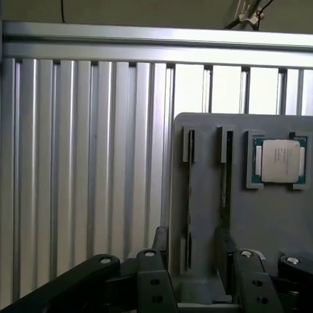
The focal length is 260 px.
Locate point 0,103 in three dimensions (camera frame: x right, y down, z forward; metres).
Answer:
(-0.165, -0.056, 0.281)

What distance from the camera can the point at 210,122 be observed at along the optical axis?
0.860 feet

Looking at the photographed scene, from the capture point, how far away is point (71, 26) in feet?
0.896

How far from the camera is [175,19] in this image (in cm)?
106.5

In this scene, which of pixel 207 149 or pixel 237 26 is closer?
pixel 207 149

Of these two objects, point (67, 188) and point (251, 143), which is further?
point (67, 188)

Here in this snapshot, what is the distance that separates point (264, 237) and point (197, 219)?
2.86 inches

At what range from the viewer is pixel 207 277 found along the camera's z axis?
26.5 centimetres

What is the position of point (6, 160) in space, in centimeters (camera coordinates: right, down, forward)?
(-16.0, 0.4, 28.2)

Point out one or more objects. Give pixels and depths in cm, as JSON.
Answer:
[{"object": "processor", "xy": [281, 161], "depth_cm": 24.4}, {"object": "holder tray", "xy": [277, 222], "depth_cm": 25.9}, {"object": "ram", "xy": [189, 188], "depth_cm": 25.4}, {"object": "bench", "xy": [62, 162], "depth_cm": 27.9}]

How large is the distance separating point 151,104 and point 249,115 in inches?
4.05

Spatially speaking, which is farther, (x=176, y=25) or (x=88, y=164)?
(x=176, y=25)

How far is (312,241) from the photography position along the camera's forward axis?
25.8 cm

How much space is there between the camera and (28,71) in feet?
0.915

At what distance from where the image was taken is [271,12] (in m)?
1.060

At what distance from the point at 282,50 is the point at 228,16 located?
0.933m

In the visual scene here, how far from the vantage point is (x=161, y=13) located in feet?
3.510

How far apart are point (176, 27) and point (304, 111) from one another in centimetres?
16.2
